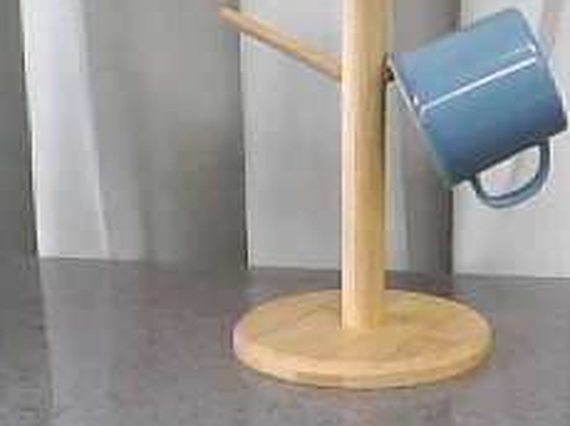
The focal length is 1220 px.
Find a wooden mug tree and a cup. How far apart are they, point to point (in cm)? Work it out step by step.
Wooden mug tree: pixel (353, 338), depth ≈ 60.7 cm
Cup: pixel (482, 95), depth ≈ 56.4 cm
Offset across the image ≈ 12.9 cm
Depth offset = 60.7 − 56.4 = 4.3 cm
Total distance = √(offset across the image² + depth offset²) = √(12.9² + 4.3²) = 13.6 cm
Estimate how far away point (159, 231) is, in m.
0.793
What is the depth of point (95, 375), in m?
0.576
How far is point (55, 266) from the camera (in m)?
0.751
